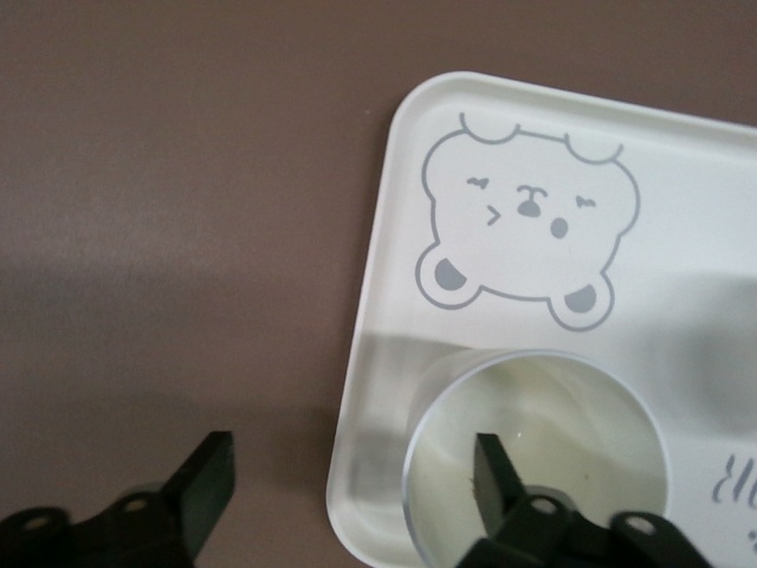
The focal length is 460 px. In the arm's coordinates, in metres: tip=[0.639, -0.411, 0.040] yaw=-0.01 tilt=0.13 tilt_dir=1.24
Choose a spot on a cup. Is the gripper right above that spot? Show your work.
Cup: at (557, 450)
Spot straight below the gripper: (355, 431)
Offset right in the image ~ 0.083 m
Offset up in the image ~ -0.005 m
Image right, in the arm's axes = (cos(yaw), sin(yaw)) = (cos(-0.01), sin(-0.01)) = (1.000, -0.010)
Image up, in the arm's axes = (-sin(yaw), cos(yaw)) = (0.010, 1.000)
Move = offset right * image right + offset up * image up = 0.083 * (1.000, -0.010) + (-0.005) * (0.010, 1.000) = (0.083, -0.006) m
New position = tip + move = (0.639, -0.411) + (0.083, -0.006) = (0.722, -0.417) m
Distance to move = sqrt(0.083**2 + (-0.006)**2) = 0.083 m
Lined up (within 0.02 m)? 0.083 >= 0.02, so no
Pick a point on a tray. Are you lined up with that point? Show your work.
Tray: at (379, 296)
Spot straight below the gripper: (355, 431)
Offset right in the image ~ 0.011 m
Offset up in the image ~ 0.060 m
Image right, in the arm's axes = (cos(yaw), sin(yaw)) = (cos(-0.01), sin(-0.01)) = (1.000, -0.010)
Image up, in the arm's axes = (-sin(yaw), cos(yaw)) = (0.010, 1.000)
Move = offset right * image right + offset up * image up = 0.011 * (1.000, -0.010) + 0.060 * (0.010, 1.000) = (0.012, 0.060) m
New position = tip + move = (0.639, -0.411) + (0.012, 0.060) = (0.651, -0.351) m
Distance to move = sqrt(0.012**2 + 0.060**2) = 0.061 m
Lined up (within 0.02 m)? 0.061 >= 0.02, so no
